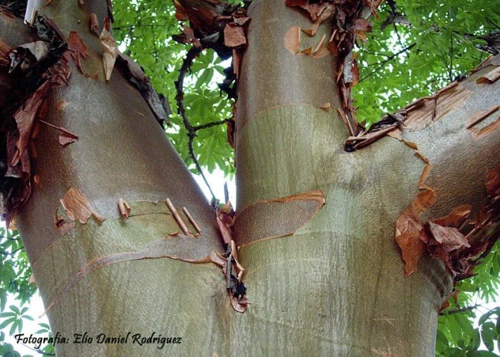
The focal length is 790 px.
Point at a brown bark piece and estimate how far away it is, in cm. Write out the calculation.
Pixel: (276, 217)
Edges: (233, 233), (324, 199)
Size in the image = sqrt((324 - 233)^2 + (233 - 199)^2) = 97 px
Actual size: about 15.3 cm
Depth = focal length * actual size / size in the image = 790 * 15.3 / 97 = 124.6 cm
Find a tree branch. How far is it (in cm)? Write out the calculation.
Pixel: (181, 108)
Edges: (189, 49), (213, 198)
Size in the image = sqrt((213 - 189)^2 + (198 - 49)^2) = 151 px
Actual size: about 32.3 cm
Depth = focal length * actual size / size in the image = 790 * 32.3 / 151 = 169.0 cm
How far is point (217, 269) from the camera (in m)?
1.207
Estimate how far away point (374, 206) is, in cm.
122.0
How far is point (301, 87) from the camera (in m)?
1.382
